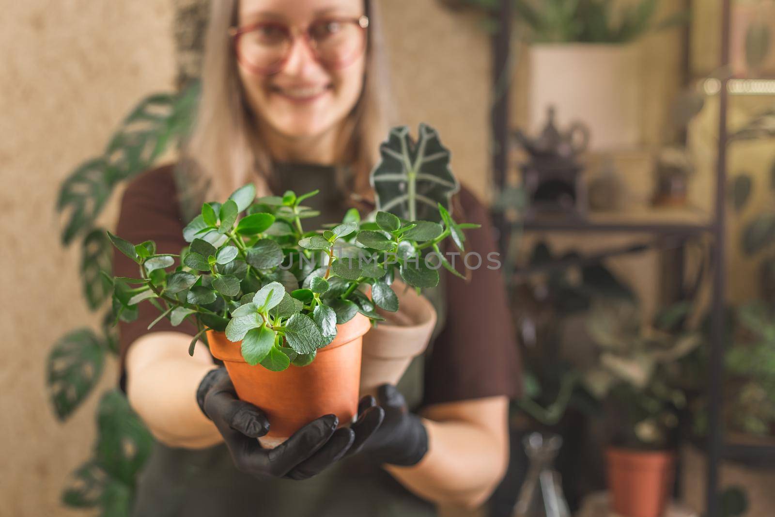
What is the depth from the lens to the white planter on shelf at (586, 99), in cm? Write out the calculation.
Edges: (528, 97), (640, 97)
True size parallel to the image plane ≈ 24.9 cm
Size in pixels = 640 − 528 = 112 px
Focal length ≈ 650 px
Depth = focal length × true size / size in pixels = 650 × 24.9 / 112 = 144.5 cm
